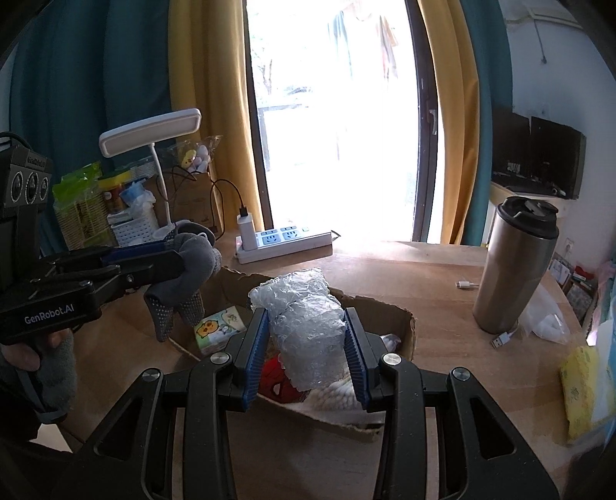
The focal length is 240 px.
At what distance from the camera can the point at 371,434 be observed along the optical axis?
0.12m

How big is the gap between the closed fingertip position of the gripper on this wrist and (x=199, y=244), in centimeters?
9.0

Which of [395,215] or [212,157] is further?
[395,215]

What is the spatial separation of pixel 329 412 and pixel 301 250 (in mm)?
336

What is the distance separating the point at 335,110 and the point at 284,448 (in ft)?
4.18

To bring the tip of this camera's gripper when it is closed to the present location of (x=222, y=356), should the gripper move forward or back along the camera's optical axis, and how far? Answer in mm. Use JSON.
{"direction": "back", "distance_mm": 51}

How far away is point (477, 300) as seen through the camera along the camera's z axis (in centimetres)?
25.5

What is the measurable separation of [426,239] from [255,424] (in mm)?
1329

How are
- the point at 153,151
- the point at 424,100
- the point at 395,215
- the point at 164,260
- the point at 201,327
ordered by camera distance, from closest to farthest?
the point at 164,260 < the point at 201,327 < the point at 153,151 < the point at 424,100 < the point at 395,215

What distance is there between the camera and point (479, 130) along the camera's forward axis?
0.65m

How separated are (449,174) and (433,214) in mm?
464

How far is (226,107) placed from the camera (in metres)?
0.48

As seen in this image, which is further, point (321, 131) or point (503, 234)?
point (321, 131)

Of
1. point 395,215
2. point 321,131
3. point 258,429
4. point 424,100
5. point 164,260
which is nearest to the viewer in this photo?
point 164,260

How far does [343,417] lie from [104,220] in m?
0.56

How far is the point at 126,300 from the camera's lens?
1.190 feet

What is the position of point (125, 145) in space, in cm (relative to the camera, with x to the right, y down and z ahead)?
(-24.9, -14.8, 23.5)

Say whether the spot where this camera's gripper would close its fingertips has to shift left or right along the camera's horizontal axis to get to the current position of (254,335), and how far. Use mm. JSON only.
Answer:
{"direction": "left", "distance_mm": 23}

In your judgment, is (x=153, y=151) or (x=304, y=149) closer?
(x=153, y=151)

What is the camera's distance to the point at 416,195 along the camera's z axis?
3.705ft

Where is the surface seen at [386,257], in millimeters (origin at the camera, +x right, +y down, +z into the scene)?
(151, 10, 419)

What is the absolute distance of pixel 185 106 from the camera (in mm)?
471

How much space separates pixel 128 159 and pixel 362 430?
0.81 metres

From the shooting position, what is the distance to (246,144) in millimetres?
544

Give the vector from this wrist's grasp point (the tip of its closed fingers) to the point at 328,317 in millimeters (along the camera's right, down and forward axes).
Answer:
(10, -5, -20)

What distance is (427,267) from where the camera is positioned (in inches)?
14.75

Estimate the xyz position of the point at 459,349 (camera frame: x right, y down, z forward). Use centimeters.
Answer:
(19.0, 12.0, 22.6)
